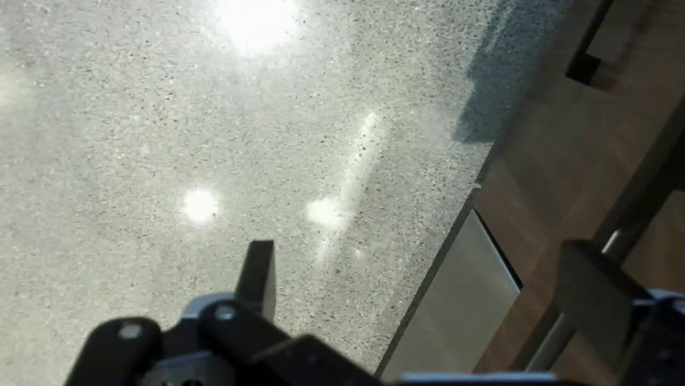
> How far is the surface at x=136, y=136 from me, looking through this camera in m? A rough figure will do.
0.92
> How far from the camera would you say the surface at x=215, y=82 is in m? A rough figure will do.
0.89
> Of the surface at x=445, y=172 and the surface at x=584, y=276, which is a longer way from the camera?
surface at x=445, y=172
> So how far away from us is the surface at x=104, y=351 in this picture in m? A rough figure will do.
0.10
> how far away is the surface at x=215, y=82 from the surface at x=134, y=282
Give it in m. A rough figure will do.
0.45
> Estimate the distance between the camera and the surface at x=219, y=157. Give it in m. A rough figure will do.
0.94
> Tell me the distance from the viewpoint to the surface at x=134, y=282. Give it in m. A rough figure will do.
1.05
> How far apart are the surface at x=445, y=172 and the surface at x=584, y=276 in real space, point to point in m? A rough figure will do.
0.84
